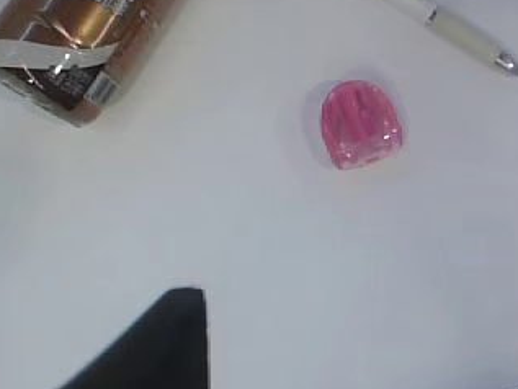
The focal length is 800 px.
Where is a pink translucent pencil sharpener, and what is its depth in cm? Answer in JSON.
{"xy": [363, 134], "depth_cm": 38.7}
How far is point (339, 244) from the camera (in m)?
0.397
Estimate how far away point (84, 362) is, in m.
0.383
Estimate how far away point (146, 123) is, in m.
0.397
